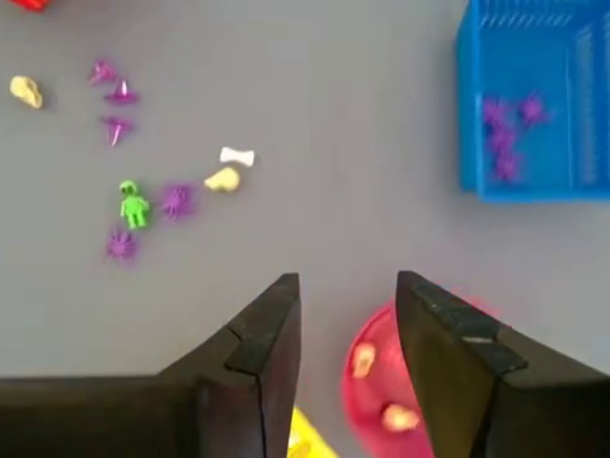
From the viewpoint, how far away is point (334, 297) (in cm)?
30.9

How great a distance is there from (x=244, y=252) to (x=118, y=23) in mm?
198

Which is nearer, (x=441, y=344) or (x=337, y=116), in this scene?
(x=441, y=344)

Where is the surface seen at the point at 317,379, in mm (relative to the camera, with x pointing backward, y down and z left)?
(-306, 111, -9)

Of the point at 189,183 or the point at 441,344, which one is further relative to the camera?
the point at 189,183

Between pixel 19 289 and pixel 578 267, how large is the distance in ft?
1.374

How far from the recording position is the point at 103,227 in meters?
0.308

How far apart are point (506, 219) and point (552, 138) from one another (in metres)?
0.072

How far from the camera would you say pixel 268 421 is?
6.4 centimetres

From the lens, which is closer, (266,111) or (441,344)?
(441,344)

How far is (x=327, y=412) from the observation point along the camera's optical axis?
0.305 m

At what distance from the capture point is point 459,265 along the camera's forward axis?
31.2 cm

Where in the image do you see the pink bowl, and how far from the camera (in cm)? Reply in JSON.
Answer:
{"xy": [392, 381], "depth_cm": 30.5}

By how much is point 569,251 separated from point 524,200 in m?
0.080

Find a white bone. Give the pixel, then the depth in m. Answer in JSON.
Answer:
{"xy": [235, 155], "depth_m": 0.309}

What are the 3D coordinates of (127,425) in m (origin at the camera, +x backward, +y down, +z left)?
(-0.036, 0.017, 0.015)

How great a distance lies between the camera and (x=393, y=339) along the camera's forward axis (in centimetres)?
30.7

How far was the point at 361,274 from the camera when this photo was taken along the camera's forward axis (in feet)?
1.016

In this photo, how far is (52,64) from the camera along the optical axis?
1.023 feet
